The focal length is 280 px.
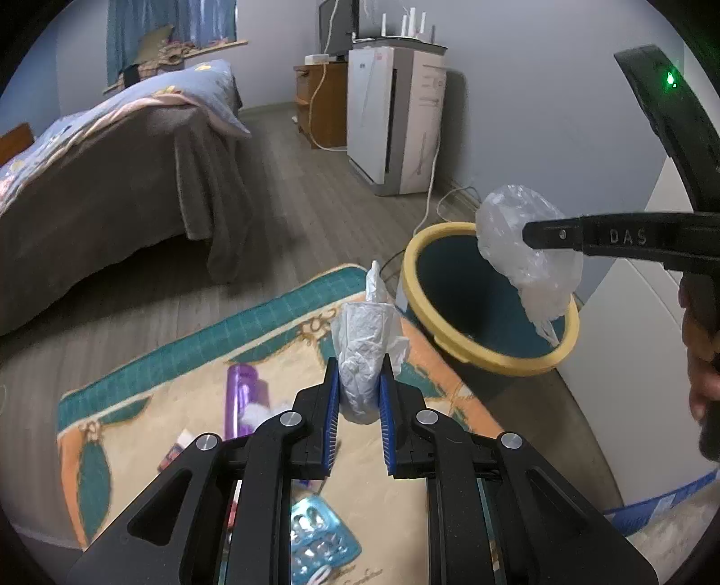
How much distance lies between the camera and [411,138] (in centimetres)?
84.8

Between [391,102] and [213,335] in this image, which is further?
[391,102]

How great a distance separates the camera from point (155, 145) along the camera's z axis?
40.8 centimetres

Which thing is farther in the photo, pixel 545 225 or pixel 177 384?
pixel 177 384

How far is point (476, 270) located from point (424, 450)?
17.23 inches

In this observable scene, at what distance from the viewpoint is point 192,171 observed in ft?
1.554

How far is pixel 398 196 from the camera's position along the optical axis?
3.288 ft

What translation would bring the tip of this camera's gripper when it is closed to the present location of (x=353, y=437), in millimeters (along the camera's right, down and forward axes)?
(-6, 93, 99)

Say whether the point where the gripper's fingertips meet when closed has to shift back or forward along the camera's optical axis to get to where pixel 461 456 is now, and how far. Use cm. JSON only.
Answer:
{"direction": "back", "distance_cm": 7.5}

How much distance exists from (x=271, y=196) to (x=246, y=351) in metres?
0.861

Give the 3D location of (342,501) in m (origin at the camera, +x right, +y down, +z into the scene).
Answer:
(-0.016, 0.175, 0.191)

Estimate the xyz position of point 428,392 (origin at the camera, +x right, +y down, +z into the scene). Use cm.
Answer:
(6.6, 9.3, 25.5)

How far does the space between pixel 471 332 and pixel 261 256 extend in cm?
58.2

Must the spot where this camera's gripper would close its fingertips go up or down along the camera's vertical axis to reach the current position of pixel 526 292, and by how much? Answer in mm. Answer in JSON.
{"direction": "up", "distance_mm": 38}

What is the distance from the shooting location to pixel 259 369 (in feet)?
0.882

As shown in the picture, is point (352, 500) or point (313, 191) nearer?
point (352, 500)

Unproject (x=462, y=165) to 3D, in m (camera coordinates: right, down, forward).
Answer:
(0.373, -0.481, 0.884)

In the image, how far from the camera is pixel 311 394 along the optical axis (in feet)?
0.289

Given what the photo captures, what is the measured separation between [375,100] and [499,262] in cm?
88.4

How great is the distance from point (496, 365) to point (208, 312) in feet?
2.043

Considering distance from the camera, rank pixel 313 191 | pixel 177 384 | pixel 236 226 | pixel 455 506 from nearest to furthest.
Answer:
pixel 455 506, pixel 177 384, pixel 236 226, pixel 313 191

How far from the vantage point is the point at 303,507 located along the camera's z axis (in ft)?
0.592

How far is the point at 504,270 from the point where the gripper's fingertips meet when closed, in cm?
12.2

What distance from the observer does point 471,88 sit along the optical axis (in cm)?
68.0

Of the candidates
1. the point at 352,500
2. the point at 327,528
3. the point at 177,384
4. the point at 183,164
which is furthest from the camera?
the point at 183,164

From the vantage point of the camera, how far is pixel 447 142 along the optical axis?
910 millimetres

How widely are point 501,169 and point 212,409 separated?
36.46 inches
